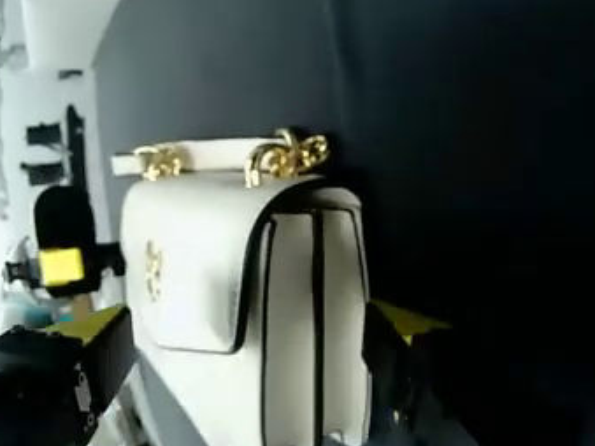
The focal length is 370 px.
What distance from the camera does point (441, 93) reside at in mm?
105

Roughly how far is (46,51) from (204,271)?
2.091 feet

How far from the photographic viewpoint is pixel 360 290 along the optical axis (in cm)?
13.9

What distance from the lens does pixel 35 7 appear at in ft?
1.11

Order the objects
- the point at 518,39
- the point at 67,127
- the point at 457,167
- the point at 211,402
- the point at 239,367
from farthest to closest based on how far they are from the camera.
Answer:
the point at 67,127
the point at 211,402
the point at 239,367
the point at 457,167
the point at 518,39

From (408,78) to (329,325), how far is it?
0.09 m

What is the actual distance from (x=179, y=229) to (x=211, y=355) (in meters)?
0.06

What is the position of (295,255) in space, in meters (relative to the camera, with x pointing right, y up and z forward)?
(0.000, -0.011, 0.126)

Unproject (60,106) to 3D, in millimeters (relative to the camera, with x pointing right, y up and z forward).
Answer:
(-1735, 820, 2236)

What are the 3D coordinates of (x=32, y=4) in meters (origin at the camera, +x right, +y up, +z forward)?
(-0.339, 0.275, 0.328)

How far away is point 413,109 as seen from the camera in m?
0.11

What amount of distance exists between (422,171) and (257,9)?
0.401ft

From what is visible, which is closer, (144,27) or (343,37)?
(343,37)

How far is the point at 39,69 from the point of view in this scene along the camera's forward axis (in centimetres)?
58.6

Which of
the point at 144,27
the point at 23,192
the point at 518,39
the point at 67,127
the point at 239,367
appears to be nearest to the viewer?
the point at 518,39

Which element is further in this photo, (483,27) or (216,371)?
(216,371)

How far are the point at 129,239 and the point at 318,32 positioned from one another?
18.0 cm

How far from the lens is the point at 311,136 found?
15.7 cm

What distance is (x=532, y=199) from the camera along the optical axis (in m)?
0.09

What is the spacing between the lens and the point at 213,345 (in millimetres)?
130

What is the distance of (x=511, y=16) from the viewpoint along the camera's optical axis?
0.08 meters

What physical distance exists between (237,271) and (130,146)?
371 mm

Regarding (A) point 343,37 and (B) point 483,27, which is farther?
(A) point 343,37
